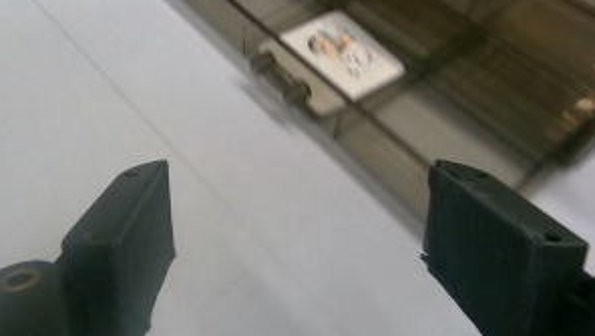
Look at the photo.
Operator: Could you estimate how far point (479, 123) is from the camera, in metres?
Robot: 0.226
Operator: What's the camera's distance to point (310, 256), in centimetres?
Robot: 17.6
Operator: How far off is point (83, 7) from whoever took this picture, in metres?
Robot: 0.246
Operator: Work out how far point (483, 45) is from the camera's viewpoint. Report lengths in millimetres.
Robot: 256
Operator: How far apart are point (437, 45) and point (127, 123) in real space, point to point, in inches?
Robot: 6.8
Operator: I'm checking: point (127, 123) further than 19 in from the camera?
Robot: no
